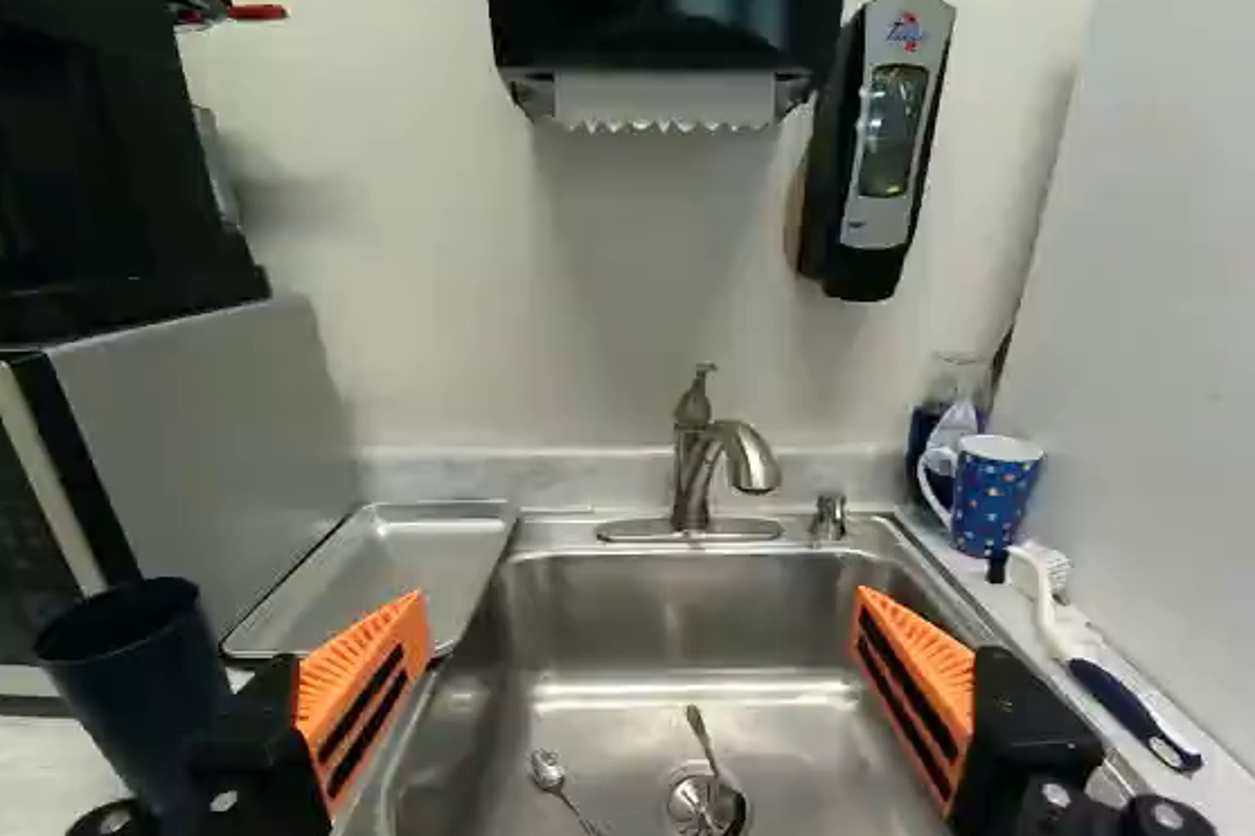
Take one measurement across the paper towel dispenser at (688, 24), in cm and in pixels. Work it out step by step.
Real size ~ 28.9 cm
Endpoints: (492, 24), (839, 24)
Size in pixels = 839 - 492 = 347 px
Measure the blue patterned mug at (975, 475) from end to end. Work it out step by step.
Real size ~ 14.7 cm
Endpoints: (953, 544), (989, 435)
Size in pixels = sqrt((989 - 953)**2 + (544 - 435)**2) = 115 px
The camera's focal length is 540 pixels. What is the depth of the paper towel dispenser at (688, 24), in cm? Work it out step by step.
Distance = focal length * real size / size in pixels = 540 * 28.9 / 347 = 45.0 cm
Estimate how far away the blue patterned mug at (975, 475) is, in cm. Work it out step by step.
Distance = focal length * real size / size in pixels = 540 * 14.7 / 115 = 69.0 cm
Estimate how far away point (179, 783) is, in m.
0.37
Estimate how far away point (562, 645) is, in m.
0.75
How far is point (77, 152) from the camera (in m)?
0.42
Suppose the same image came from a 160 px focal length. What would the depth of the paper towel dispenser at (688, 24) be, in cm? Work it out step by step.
Distance = focal length * real size / size in pixels = 160 * 28.9 / 347 = 13.3 cm
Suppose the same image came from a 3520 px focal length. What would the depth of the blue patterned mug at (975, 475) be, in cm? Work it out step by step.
Distance = focal length * real size / size in pixels = 3520 * 14.7 / 115 = 449.9 cm
